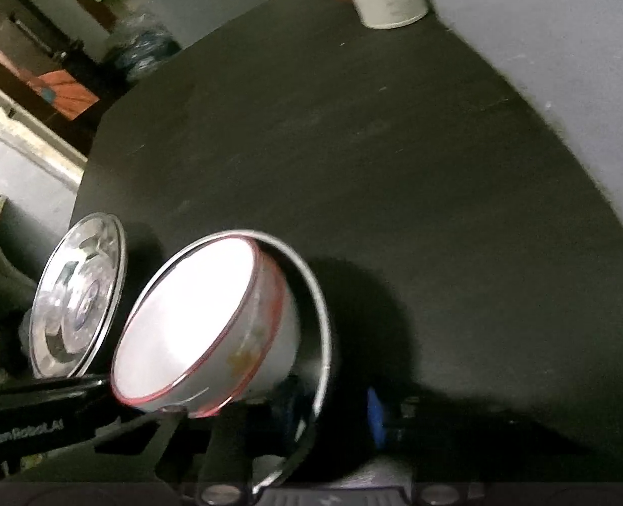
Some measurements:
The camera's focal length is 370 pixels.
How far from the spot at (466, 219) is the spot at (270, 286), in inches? about 4.5 inches
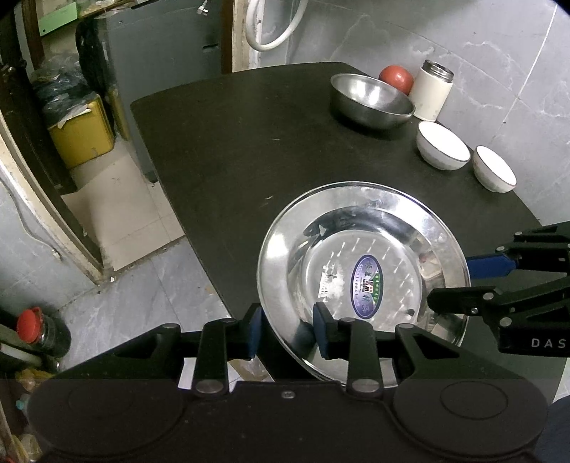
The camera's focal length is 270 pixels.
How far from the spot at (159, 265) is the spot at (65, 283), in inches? about 16.6 inches
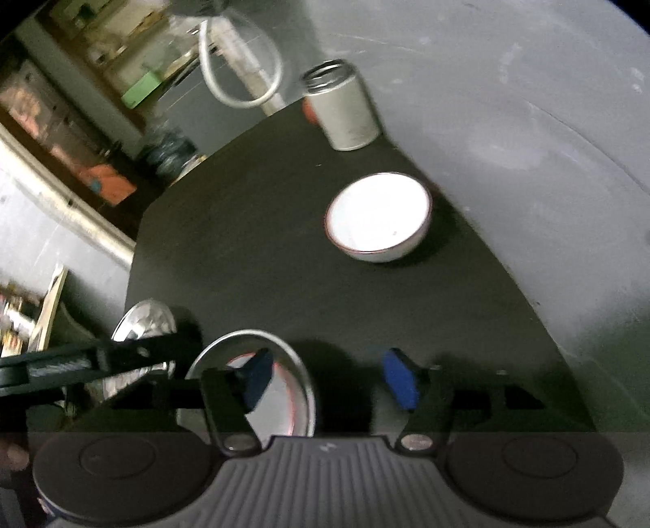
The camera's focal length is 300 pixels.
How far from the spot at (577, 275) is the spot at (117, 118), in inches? about 89.7 inches
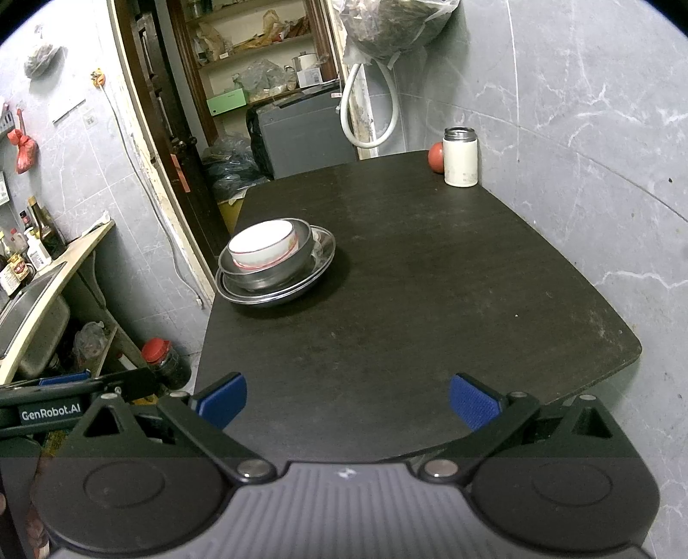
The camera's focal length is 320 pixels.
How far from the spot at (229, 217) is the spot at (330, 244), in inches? about 65.2 inches
